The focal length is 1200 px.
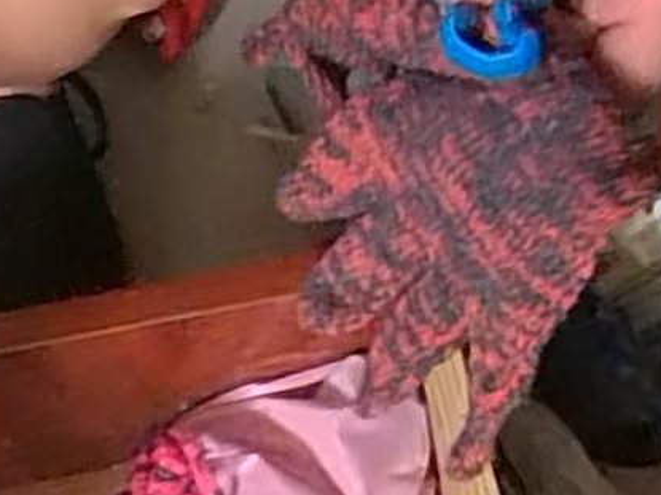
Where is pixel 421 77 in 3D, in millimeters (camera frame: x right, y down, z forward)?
(27, -51, 361)

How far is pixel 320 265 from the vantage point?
1.278 ft

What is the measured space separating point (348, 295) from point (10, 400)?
0.135m

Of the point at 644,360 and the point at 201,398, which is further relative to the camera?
the point at 644,360

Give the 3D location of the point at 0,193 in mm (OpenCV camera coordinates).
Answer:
(-164, -27, 584)

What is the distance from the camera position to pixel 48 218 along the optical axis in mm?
588

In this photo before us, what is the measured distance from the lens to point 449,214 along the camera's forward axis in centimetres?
34.3

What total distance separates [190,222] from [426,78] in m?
0.313

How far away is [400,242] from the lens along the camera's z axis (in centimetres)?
36.0

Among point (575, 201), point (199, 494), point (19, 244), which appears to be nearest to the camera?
point (575, 201)

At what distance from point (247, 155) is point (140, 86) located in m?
0.071

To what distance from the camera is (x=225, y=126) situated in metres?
0.668

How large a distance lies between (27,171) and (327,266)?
25.4cm

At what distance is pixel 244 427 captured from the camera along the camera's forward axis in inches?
17.32

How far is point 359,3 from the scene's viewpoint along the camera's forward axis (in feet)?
1.189

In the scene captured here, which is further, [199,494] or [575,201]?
[199,494]

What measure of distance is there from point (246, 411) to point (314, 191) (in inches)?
3.92

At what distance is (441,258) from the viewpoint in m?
0.349

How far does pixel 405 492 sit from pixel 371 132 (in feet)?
0.439

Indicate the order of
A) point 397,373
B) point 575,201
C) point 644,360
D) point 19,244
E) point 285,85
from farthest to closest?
point 285,85
point 19,244
point 644,360
point 397,373
point 575,201

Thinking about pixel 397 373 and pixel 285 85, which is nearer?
pixel 397 373

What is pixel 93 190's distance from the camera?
59.4 centimetres

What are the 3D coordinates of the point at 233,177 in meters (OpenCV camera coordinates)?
(-0.054, -0.039, 0.661)
